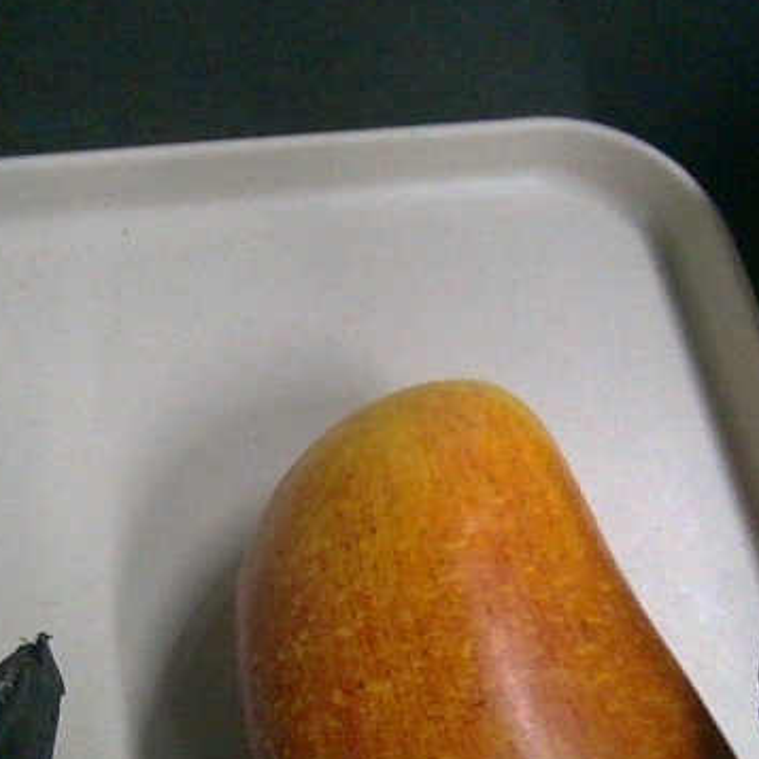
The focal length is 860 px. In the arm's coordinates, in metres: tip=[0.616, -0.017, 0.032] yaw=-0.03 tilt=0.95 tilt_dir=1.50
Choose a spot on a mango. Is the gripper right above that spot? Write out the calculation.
Mango: at (490, 700)
Spot straight below the gripper: (404, 676)
Error right in the image ≈ 0.008 m
Error up in the image ≈ -0.005 m
Image right, in the arm's axes = (cos(yaw), sin(yaw)) = (cos(-0.03), sin(-0.03)) = (1.000, -0.030)
Image up, in the arm's axes = (-sin(yaw), cos(yaw)) = (0.030, 1.000)
Move = error right × image right + error up × image up = 0.008 × (1.000, -0.030) + (-0.005) × (0.030, 1.000) = (0.008, -0.005) m
New position = tip + move = (0.616, -0.017) + (0.008, -0.005) = (0.624, -0.022) m
Length of the move = √(0.008² + (-0.005)²) = 0.009 m
Lined up (within 0.02 m)? 0.009 < 0.02, so yes
